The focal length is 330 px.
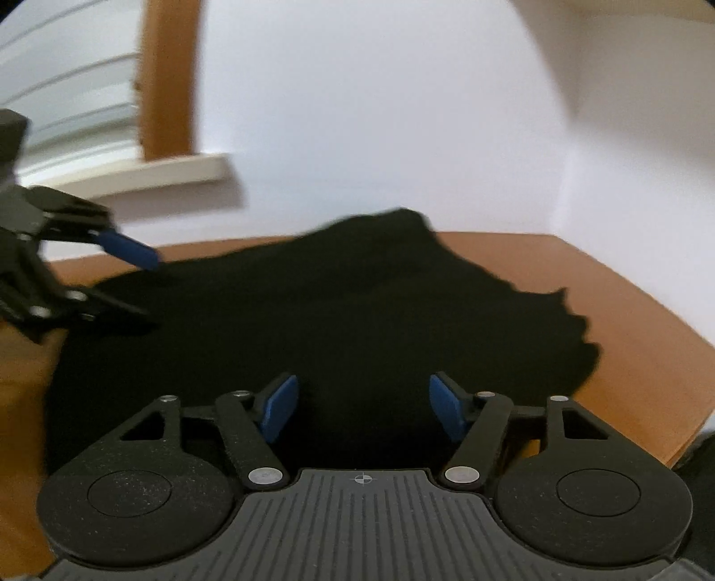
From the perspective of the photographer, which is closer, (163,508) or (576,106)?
(163,508)

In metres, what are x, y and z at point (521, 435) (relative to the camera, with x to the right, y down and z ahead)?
(0.044, 0.037, 0.082)

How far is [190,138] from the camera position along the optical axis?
343 millimetres

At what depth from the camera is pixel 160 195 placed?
36.4cm

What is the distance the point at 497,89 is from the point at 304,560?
1.887ft

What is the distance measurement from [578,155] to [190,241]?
2.237ft

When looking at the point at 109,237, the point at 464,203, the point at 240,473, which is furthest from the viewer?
the point at 464,203

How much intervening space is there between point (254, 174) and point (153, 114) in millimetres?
164

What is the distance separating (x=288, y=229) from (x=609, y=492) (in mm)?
473

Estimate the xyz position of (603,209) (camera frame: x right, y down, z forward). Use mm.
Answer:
(437, -175, 480)

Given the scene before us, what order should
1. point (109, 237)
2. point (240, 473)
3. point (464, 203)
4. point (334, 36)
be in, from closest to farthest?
point (240, 473), point (109, 237), point (334, 36), point (464, 203)

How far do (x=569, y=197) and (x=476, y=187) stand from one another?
0.727 ft

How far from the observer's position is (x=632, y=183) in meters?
0.406

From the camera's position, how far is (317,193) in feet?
1.477

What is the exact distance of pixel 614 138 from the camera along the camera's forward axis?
0.413 metres

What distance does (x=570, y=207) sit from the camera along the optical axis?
1.786ft

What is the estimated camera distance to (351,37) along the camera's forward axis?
1.116 feet

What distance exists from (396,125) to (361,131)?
0.051 m

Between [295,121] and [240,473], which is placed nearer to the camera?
[240,473]

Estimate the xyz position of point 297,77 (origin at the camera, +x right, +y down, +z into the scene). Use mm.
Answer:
(-85, -294, 353)

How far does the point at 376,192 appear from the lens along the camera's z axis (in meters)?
0.472

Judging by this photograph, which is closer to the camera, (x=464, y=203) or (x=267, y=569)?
(x=267, y=569)

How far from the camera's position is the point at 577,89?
43.7 cm
